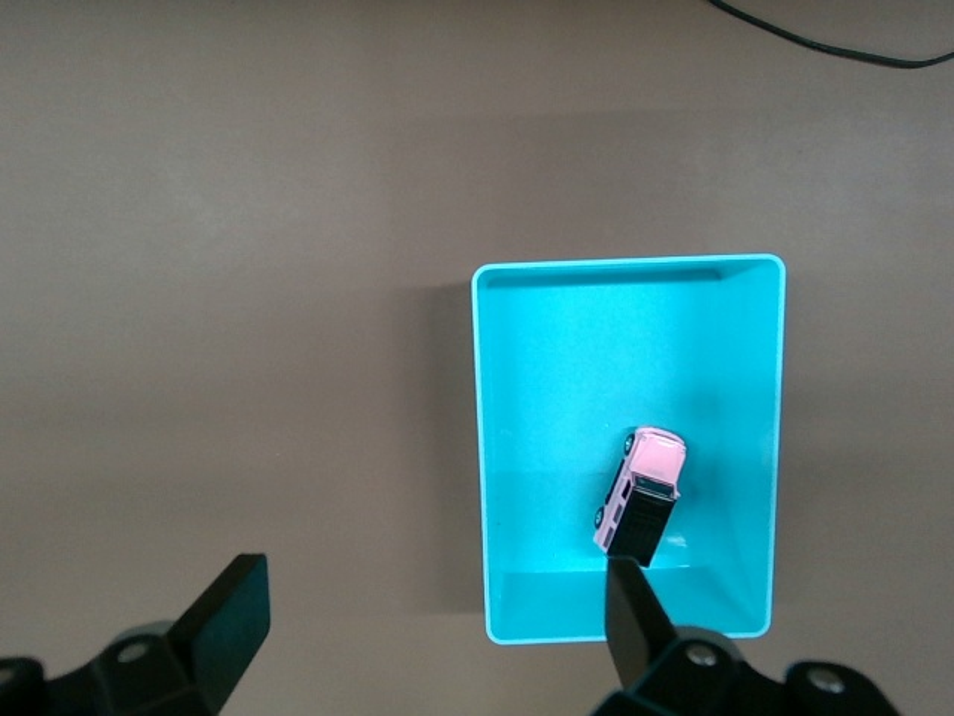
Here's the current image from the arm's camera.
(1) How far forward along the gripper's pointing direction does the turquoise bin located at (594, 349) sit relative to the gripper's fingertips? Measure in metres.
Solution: Roughly 0.394 m.
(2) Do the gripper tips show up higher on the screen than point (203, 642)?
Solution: Yes.
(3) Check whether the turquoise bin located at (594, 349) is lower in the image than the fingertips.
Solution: No.
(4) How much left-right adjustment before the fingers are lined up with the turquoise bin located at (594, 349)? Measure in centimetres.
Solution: Roughly 12.4 cm to the right.
